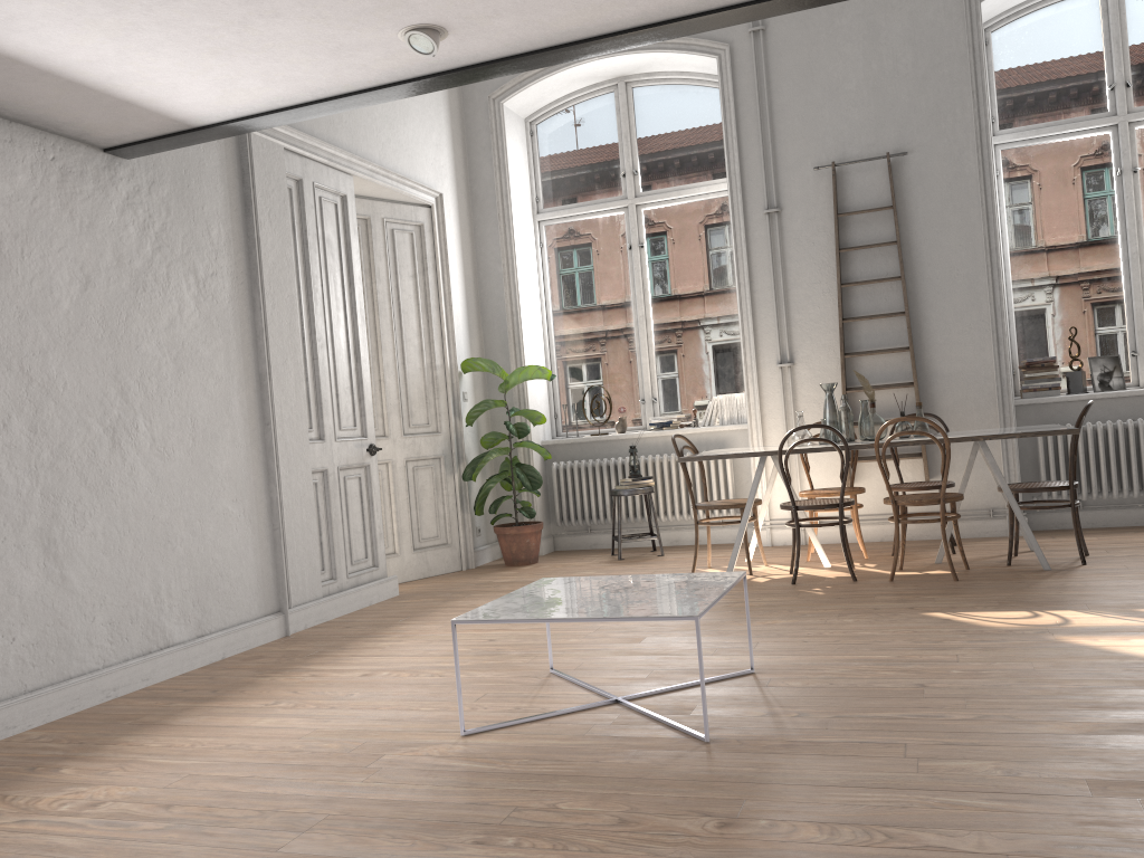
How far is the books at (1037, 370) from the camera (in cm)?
717.6
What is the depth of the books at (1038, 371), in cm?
717.4
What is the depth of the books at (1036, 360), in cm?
718.5
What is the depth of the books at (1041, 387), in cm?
716.8
